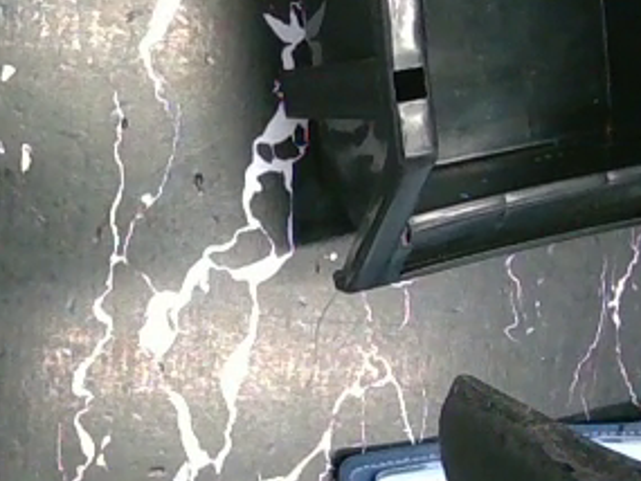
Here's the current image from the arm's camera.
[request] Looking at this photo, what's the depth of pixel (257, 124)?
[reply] 10.4 in.
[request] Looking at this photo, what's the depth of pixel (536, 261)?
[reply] 12.0 in.
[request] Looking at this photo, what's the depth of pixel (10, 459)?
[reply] 10.0 in.
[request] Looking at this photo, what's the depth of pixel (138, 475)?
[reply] 10.5 in.
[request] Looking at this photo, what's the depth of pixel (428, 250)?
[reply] 9.8 in.
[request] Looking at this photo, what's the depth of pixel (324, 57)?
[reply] 10.1 in.
